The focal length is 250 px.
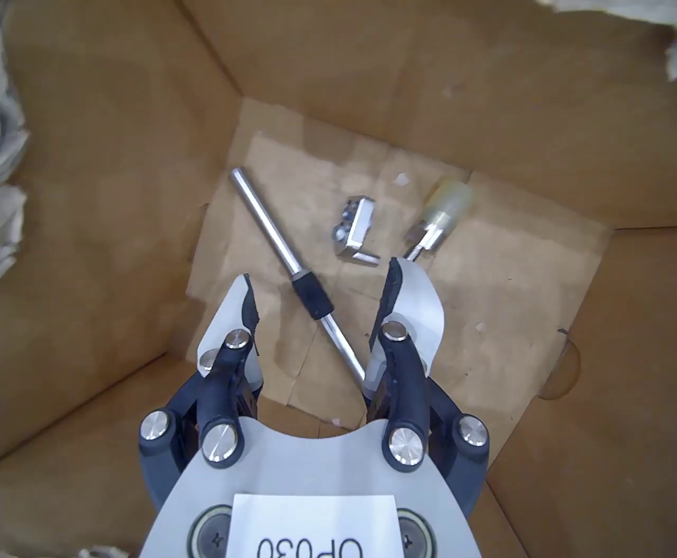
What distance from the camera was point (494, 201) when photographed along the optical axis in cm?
16.9

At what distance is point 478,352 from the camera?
0.184m

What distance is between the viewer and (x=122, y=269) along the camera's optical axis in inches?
5.41

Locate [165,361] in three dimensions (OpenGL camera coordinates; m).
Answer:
(-0.124, -0.070, -0.203)

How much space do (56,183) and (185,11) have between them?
0.096 m

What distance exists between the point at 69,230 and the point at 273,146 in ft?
0.427

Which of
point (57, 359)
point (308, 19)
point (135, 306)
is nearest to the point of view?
point (308, 19)

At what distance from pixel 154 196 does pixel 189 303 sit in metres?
0.097

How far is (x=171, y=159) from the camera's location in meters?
0.140

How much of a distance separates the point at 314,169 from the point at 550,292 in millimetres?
192

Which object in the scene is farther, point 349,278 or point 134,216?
point 349,278

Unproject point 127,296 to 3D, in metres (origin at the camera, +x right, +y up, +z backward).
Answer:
(-0.113, -0.013, -0.148)

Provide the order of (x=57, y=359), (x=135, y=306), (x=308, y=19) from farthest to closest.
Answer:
(x=135, y=306) → (x=57, y=359) → (x=308, y=19)

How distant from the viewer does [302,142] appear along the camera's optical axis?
0.181 m

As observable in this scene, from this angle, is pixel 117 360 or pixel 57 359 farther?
pixel 117 360

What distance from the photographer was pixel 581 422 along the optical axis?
0.144 meters

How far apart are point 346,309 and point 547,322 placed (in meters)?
0.148

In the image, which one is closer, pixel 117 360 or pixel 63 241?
pixel 63 241

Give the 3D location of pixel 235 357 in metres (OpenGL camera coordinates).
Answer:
(-0.028, -0.027, -0.082)

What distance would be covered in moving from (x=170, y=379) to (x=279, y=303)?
94 mm

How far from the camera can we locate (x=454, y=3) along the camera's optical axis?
66 millimetres

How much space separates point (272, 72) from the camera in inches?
5.42

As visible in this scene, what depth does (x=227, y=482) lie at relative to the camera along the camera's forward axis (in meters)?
0.055
